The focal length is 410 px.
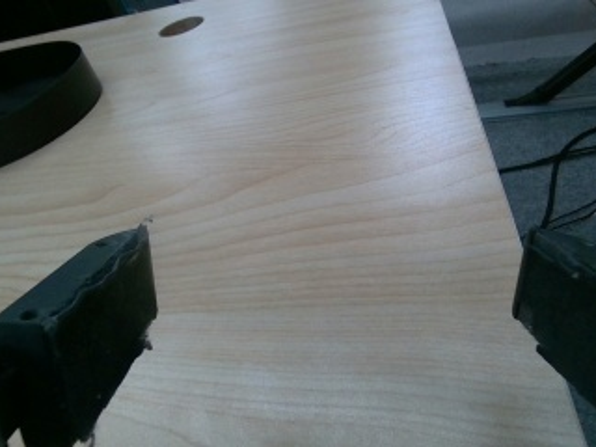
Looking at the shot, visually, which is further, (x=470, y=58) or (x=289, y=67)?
(x=470, y=58)

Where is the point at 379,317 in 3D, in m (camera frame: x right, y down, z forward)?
(0.028, 0.033, 0.141)

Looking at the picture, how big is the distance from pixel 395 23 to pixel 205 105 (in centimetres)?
15.7

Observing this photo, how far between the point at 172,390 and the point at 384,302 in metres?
0.080

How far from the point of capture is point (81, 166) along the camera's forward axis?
262mm

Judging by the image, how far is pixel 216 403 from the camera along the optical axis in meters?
0.133

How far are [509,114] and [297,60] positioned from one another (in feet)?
4.241

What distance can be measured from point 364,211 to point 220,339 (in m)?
0.080

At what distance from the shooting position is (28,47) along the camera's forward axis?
38.0cm

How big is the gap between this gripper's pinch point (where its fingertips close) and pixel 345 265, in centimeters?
4.9

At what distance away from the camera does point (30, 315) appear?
2.42 inches

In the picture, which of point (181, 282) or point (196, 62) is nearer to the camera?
point (181, 282)

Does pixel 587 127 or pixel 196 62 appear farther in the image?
pixel 587 127

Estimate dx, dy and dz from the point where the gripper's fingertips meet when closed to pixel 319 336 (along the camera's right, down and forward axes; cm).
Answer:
(-0.2, 3.1, 2.9)

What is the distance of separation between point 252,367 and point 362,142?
5.04 inches

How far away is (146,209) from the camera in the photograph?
0.705 feet

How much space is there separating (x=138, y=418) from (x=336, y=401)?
6.7cm

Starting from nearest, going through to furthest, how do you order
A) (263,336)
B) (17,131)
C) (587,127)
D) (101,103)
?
(263,336) < (17,131) < (101,103) < (587,127)

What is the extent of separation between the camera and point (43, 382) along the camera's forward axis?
0.061 metres

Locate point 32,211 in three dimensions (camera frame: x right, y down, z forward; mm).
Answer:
(-158, -7, 239)

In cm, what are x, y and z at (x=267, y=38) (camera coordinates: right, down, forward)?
(-2.6, -15.8, 34.4)

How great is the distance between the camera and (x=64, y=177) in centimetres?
25.8

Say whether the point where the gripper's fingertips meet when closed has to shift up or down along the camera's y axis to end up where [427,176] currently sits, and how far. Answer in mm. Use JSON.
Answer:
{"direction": "up", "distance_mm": 30}

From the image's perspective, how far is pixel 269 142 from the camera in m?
0.232

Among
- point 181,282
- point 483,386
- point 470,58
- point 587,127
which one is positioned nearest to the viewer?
point 483,386

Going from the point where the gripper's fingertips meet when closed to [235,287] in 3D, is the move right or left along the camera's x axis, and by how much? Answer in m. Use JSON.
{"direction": "left", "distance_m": 0.035}

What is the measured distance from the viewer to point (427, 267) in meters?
0.150
